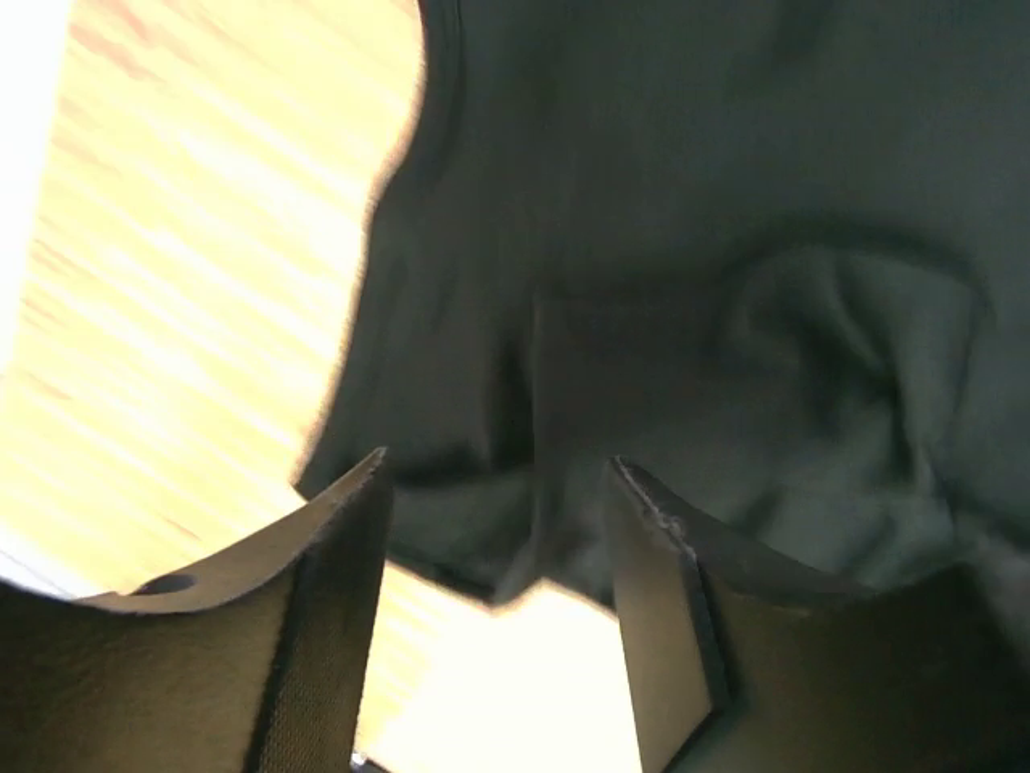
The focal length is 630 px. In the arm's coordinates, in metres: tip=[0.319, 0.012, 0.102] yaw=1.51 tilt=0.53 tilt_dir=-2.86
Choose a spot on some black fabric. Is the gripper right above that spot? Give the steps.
Black fabric: pixel (710, 240)
Going straight down, the gripper lands at: (551, 350)
Gap right in the picture ≈ 0.052 m
Gap up in the picture ≈ 0.041 m
Picture right, in the arm's axes = (cos(yaw), sin(yaw)) = (cos(1.51), sin(1.51)) = (0.061, 0.998)
Picture up, in the arm's axes = (-sin(yaw), cos(yaw)) = (-0.998, 0.061)
Move = gap right × picture right + gap up × picture up = 0.052 × (0.061, 0.998) + 0.041 × (-0.998, 0.061) = (-0.038, 0.054) m
Goal = tip + move = (0.319, 0.012) + (-0.038, 0.054) = (0.281, 0.066) m
Length of the move = √((-0.038)² + 0.054²) = 0.066 m
Lined up (within 0.02 m)? 0.066 ≥ 0.02, so no
